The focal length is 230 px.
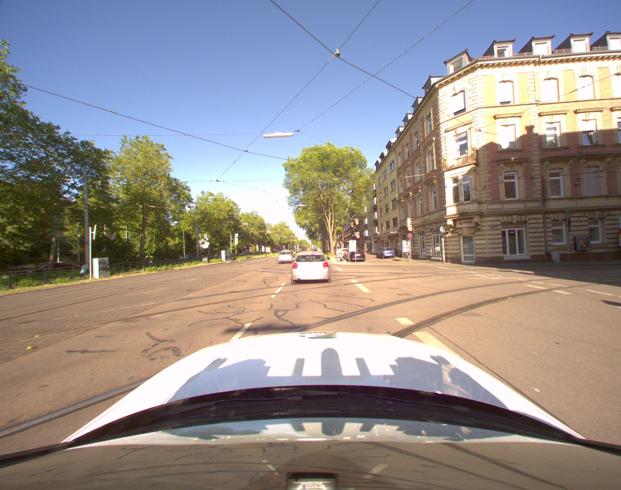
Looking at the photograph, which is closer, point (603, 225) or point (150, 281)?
point (150, 281)

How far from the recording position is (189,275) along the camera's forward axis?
15207 mm

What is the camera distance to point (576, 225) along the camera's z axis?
1775 centimetres

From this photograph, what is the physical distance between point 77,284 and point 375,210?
44.3 m

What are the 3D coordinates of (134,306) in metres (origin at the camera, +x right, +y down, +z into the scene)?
(-5.23, 1.80, 6.72)

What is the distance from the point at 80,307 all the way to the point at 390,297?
9.09 metres

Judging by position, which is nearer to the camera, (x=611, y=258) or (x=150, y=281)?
(x=150, y=281)

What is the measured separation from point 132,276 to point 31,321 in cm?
1279

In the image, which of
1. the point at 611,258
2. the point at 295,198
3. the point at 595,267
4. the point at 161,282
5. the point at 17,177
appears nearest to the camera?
the point at 161,282

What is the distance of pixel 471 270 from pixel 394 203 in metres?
22.7

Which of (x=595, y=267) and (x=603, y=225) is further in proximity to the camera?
(x=603, y=225)

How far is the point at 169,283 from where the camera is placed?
11.8 m

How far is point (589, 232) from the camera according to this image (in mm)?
18294

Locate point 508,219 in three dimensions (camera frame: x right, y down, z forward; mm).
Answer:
(14857, -1861, 17869)

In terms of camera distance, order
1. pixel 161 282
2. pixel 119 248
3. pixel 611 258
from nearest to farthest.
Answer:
pixel 161 282 → pixel 611 258 → pixel 119 248

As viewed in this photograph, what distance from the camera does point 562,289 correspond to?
285 inches

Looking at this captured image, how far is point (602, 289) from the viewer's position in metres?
7.28

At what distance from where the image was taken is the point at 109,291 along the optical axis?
32.0 feet

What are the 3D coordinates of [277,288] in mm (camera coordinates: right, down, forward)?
(-1433, 1721, 9001)

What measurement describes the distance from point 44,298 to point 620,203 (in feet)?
114

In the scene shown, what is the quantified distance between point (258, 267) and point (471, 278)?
15.4 metres

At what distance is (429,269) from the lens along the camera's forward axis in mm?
14477

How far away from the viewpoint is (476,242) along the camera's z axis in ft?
60.7
